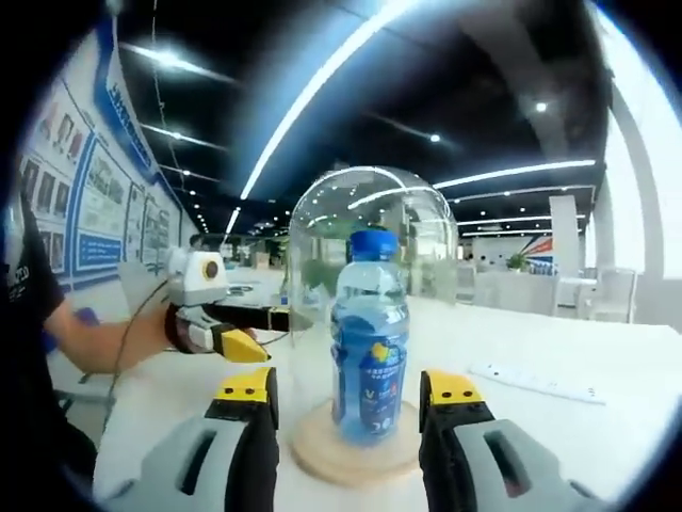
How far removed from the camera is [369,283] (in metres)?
0.175

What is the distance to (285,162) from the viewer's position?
3605 millimetres

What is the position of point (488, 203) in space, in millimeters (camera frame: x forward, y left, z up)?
(4194, -3068, 1291)

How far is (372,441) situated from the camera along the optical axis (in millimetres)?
173

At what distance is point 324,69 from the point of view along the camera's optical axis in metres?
1.448

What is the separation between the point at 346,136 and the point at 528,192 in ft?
12.302

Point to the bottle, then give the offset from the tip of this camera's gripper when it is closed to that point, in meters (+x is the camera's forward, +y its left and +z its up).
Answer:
[371,334], offset (0.038, -0.005, 0.000)

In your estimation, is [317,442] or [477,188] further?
[477,188]

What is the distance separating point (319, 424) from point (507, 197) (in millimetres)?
5177

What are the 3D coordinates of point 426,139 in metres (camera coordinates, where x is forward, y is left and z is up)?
(2.778, -1.110, 1.765)

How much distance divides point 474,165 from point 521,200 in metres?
1.736

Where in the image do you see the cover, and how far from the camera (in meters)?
(367, 251), 0.181 meters

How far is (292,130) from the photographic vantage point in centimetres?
276.7

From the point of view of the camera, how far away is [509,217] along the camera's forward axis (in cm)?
444.8

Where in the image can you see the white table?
(575, 443)

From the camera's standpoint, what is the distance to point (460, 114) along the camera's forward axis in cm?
214.8

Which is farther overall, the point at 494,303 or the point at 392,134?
the point at 392,134

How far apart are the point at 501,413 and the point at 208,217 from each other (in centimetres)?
639.3

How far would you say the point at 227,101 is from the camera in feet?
6.509

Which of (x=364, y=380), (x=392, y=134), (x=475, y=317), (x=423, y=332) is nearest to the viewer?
(x=364, y=380)
